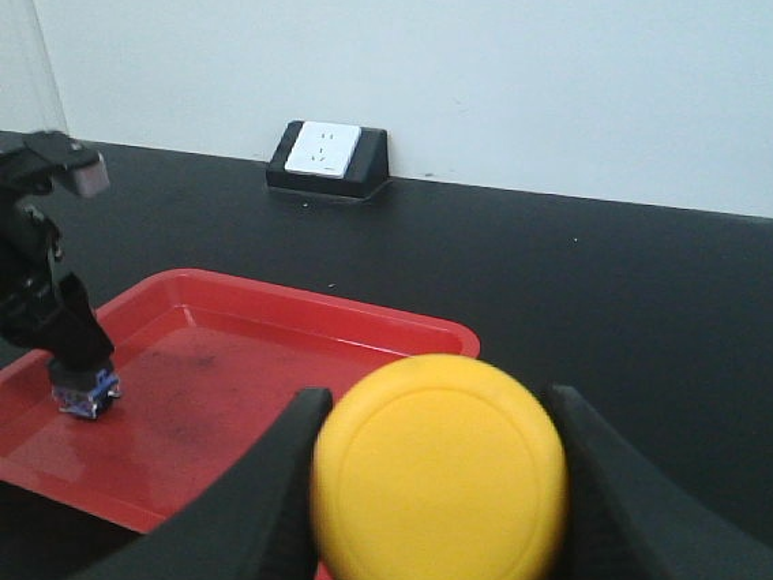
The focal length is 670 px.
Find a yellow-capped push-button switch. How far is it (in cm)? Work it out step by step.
Location: (441, 472)
Edges: (314, 487), (566, 487)
Apparent size = 566 - 314 = 252 px
Physical size ≈ 3.7 cm
Distance = focal length * physical size / apparent size = 670 * 3.7 / 252 = 9.8 cm
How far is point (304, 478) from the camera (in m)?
0.095
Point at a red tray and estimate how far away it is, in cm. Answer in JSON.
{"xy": [216, 350], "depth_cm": 58.8}
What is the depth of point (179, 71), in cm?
99.7
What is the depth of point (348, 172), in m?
0.887
